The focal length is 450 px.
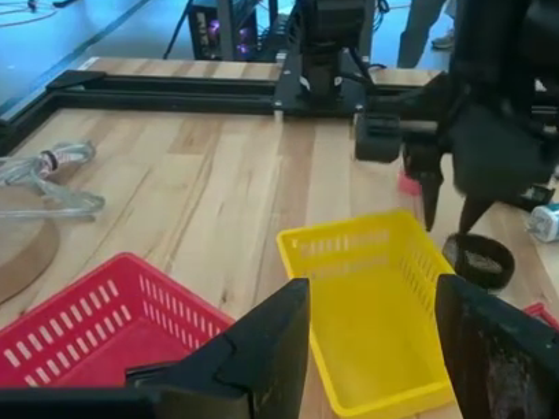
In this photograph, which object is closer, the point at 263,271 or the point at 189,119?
the point at 263,271

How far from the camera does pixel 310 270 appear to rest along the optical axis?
0.362 metres

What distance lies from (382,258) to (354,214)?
0.086m

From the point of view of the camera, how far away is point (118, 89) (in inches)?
26.76

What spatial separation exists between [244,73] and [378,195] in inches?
14.38

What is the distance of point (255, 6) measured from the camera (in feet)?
8.552

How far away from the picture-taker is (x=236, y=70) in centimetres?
73.5

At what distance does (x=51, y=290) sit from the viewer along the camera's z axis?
39.0 cm

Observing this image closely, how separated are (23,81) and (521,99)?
3.163 meters

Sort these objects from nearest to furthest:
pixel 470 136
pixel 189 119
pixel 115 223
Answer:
pixel 470 136 < pixel 115 223 < pixel 189 119

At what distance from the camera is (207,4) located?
240.1 centimetres

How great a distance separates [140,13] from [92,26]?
0.434 m

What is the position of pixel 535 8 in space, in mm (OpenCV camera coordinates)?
(142, -112, 230)

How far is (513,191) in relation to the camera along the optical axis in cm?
27.0

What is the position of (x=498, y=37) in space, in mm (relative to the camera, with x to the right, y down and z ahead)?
(134, -106, 258)

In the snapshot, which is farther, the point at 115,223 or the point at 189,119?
the point at 189,119

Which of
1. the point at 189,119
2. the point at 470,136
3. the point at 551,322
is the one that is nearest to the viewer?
the point at 470,136

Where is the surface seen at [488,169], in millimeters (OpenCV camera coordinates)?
(132, -26, 265)

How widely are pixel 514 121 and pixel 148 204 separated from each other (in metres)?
0.355

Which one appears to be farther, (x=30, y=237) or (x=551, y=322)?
(x=30, y=237)

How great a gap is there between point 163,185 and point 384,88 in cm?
34.3

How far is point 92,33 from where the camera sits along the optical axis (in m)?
3.525

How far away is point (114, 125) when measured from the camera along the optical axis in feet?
2.023
